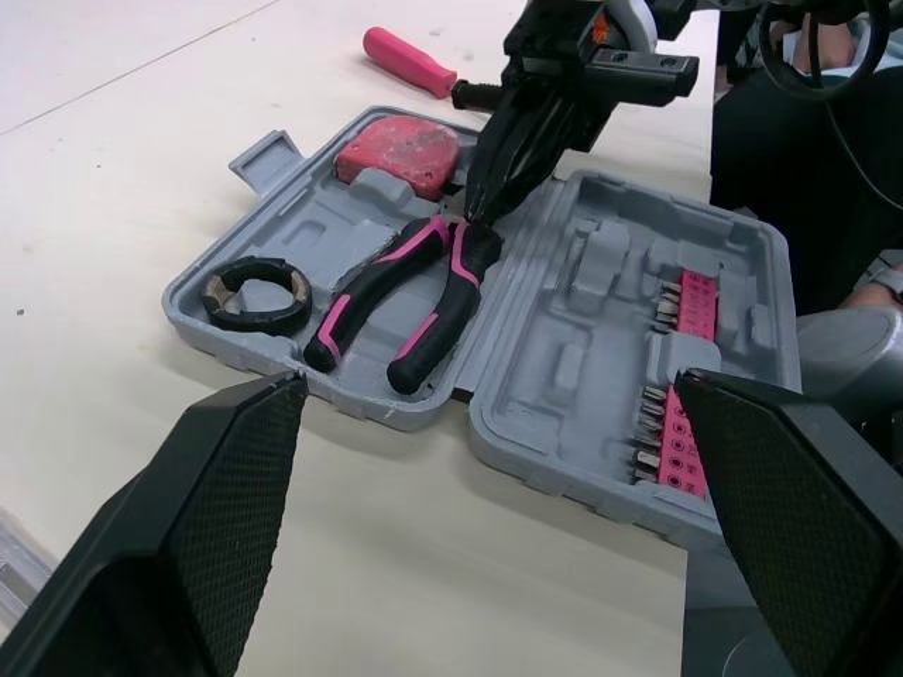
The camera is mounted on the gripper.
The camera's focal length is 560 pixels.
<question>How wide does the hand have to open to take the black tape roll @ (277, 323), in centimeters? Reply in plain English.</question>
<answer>For the black tape roll @ (277, 323), the width is 4.4 cm.</answer>
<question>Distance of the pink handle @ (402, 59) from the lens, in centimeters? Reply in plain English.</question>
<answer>The pink handle @ (402, 59) has a depth from the camera of 41.7 cm.</answer>
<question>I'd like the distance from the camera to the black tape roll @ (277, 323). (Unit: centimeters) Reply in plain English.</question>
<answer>Along the camera's viewing axis, the black tape roll @ (277, 323) is 22.2 cm out.</answer>
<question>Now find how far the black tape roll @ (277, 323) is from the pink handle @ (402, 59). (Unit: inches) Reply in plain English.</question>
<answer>The pink handle @ (402, 59) and the black tape roll @ (277, 323) are 11.2 in apart.</answer>
